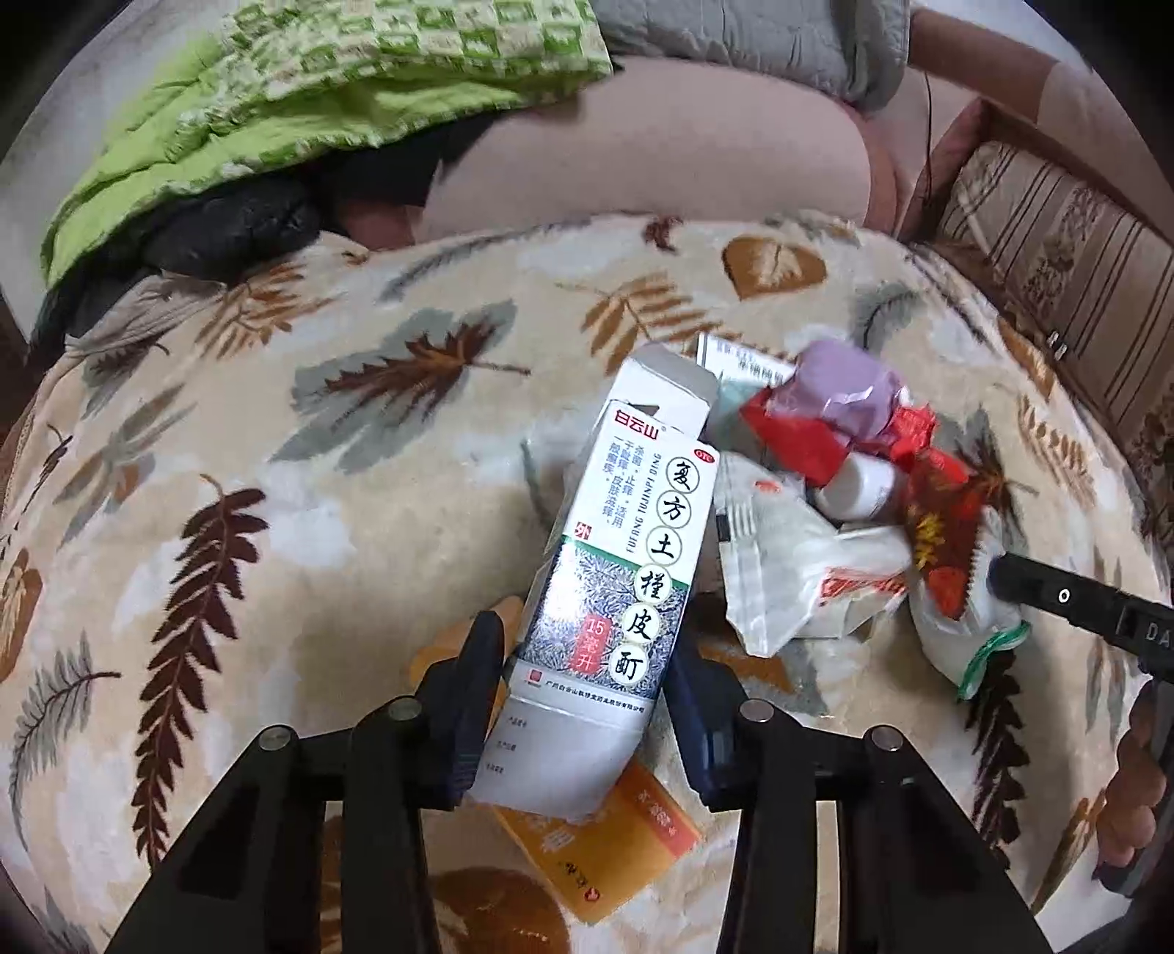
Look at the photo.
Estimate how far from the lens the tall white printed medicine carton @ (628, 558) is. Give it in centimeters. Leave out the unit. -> 10.8
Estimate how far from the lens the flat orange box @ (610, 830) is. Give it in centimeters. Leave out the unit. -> 10.5
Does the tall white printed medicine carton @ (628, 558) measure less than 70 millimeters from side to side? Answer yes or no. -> yes
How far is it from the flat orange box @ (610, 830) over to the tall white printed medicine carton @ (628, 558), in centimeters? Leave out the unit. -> 8.1
